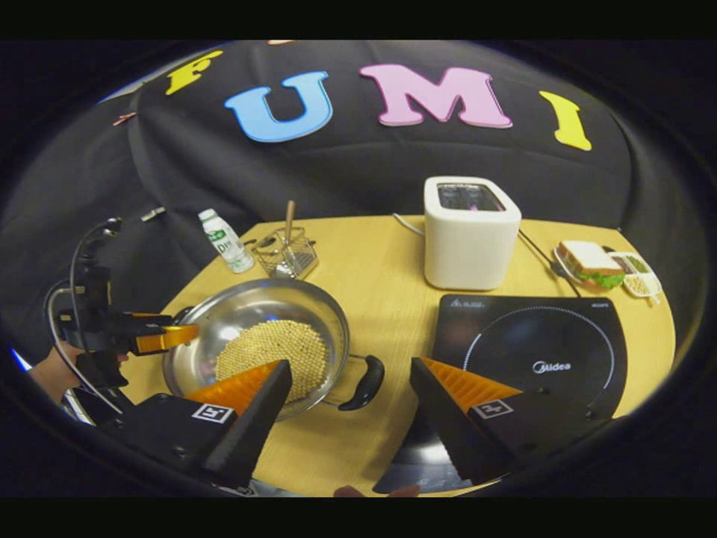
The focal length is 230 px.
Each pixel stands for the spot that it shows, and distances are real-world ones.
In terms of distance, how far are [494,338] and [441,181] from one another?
0.941ft

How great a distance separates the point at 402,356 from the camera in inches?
10.42

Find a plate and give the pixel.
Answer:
[565, 268]

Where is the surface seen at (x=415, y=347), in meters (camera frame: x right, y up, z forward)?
(0.075, -0.113, 0.271)

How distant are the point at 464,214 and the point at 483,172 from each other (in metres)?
0.466

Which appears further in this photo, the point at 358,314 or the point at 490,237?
the point at 358,314

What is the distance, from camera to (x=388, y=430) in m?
0.182

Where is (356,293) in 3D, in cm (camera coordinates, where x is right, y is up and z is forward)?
(-0.3, -4.6, 37.9)

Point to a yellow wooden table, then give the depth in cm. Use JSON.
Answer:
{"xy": [384, 276], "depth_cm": 40.0}

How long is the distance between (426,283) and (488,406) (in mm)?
310

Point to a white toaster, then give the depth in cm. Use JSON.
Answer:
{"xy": [470, 233], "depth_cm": 24.9}

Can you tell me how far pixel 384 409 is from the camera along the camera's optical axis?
8.18 inches

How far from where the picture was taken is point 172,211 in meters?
0.628

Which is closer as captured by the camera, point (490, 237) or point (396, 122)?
point (490, 237)

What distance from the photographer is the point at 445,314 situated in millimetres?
249

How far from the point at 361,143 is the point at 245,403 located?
71.1 centimetres

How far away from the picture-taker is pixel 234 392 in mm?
84

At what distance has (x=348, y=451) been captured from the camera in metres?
0.164

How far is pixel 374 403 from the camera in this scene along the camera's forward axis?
0.217m

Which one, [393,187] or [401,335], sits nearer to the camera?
[401,335]
